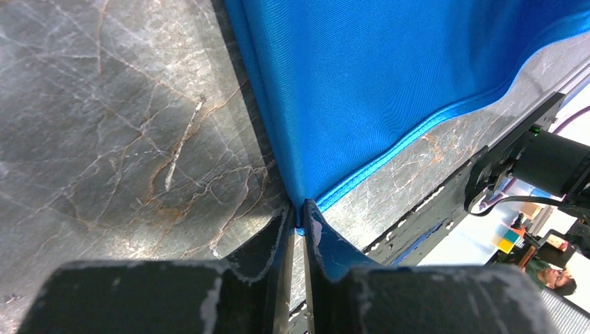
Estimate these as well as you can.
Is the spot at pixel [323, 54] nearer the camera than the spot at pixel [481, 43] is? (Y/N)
Y
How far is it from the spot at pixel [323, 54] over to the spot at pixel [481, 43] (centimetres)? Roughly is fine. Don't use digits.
Thirteen centimetres
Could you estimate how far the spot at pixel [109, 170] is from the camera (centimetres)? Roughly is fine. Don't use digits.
Nine centimetres
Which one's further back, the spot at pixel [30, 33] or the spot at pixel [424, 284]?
The spot at pixel [30, 33]
